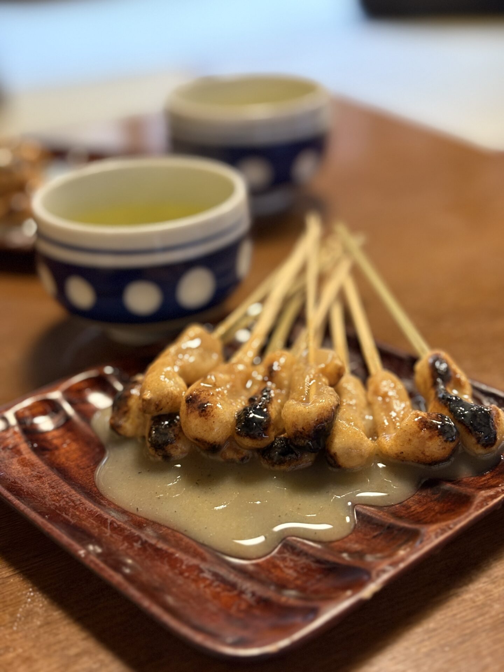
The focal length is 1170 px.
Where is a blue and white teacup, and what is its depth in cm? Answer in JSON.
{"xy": [142, 238], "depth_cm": 44.0}
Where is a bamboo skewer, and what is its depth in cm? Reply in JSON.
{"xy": [312, 283], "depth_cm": 45.6}
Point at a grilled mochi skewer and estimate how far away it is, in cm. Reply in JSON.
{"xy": [306, 391], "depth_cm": 38.6}
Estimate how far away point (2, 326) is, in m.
0.499
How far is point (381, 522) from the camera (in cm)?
36.1
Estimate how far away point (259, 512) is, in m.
0.368
